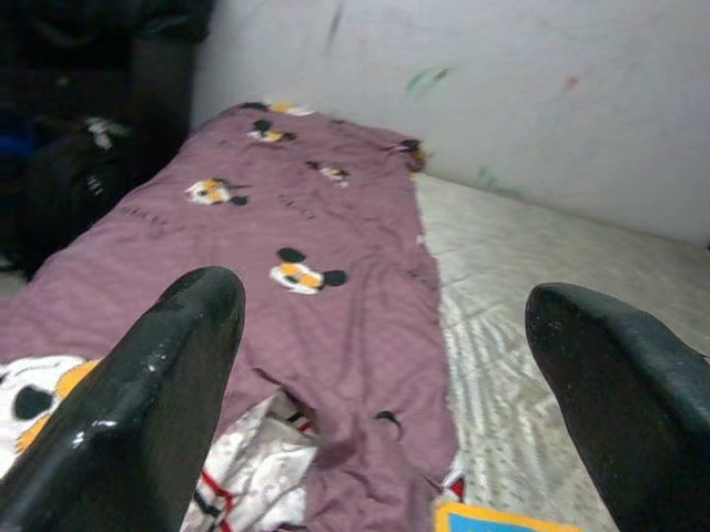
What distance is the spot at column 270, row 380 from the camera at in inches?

17

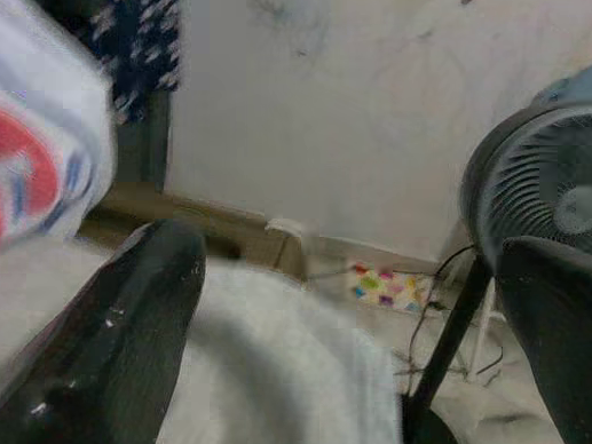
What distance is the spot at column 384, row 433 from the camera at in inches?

8

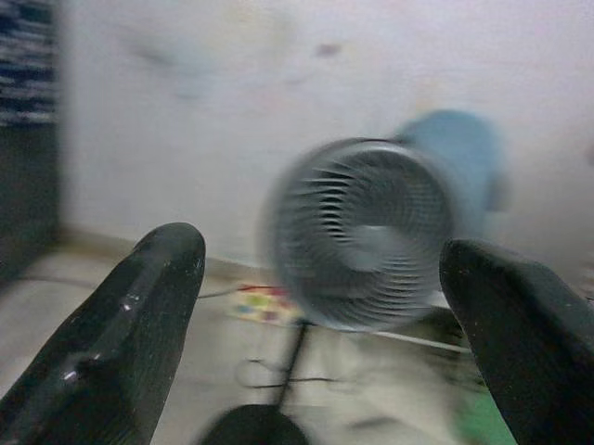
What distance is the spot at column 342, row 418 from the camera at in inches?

39

